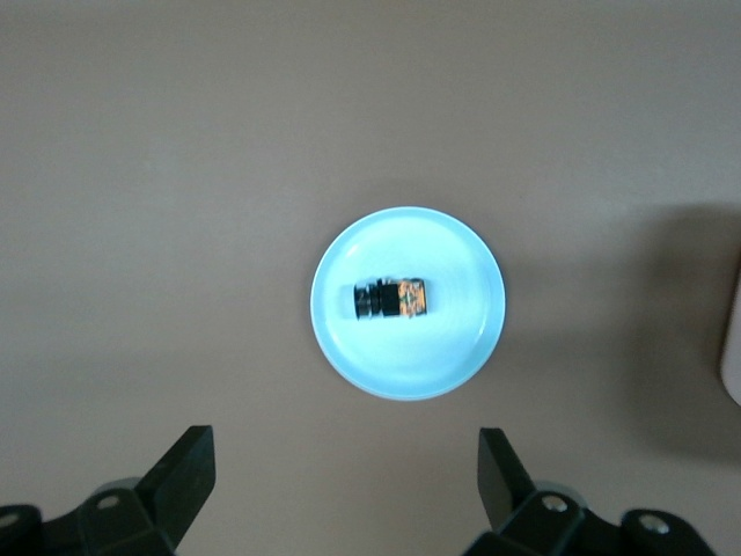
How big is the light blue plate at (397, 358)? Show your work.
Actual span ≈ 18.5 cm
Edge pixels: (310, 304), (504, 304)
Span in pixels = 504 − 310 = 194 px
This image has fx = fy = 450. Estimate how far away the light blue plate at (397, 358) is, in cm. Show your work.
Depth = focal length × actual span / span in pixels = 450 × 18.5 / 194 = 42.9 cm
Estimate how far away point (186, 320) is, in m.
0.45
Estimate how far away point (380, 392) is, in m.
0.44
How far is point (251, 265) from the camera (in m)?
0.45
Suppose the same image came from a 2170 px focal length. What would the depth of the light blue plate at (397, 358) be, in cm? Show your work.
Depth = focal length × actual span / span in pixels = 2170 × 18.5 / 194 = 206.9 cm
